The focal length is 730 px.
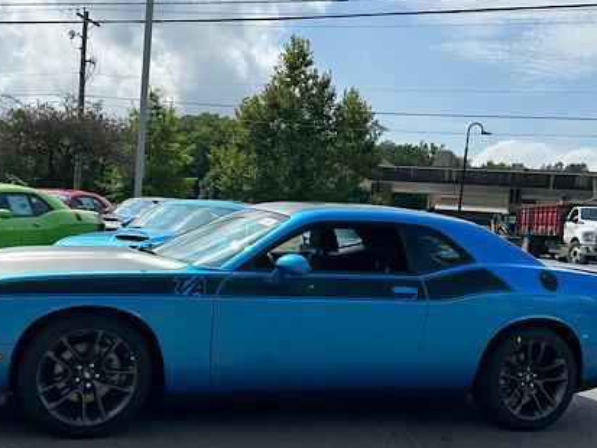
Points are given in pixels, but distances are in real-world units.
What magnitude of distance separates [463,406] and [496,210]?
2938 inches

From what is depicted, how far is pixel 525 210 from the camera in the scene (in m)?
35.2

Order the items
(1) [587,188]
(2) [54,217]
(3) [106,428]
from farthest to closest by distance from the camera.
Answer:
(1) [587,188] → (2) [54,217] → (3) [106,428]

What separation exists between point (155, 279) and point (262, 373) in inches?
34.6

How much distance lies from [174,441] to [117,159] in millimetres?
33880

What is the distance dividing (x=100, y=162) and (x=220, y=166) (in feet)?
29.3

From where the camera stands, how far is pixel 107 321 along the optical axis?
419 cm

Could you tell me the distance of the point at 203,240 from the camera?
199 inches

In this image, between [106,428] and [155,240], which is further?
[155,240]

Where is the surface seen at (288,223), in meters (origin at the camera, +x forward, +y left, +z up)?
(4.71, 0.07, 0.00)

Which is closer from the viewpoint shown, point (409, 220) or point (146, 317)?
point (146, 317)

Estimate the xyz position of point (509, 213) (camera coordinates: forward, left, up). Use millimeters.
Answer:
(55677, -15971, 791)

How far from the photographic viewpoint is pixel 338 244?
16.2 ft

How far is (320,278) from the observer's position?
15.0 feet

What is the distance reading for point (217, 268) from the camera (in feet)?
14.6

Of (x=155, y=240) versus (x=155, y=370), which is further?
(x=155, y=240)

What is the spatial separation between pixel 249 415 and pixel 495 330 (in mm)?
1775

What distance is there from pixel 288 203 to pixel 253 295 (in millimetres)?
1288

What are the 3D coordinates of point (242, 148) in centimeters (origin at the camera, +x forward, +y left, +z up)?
(4374, 338, 452)

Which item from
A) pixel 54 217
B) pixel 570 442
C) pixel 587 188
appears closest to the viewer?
pixel 570 442

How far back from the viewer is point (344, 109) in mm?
45258

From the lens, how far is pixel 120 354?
4.23m

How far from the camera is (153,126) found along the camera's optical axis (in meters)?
49.2
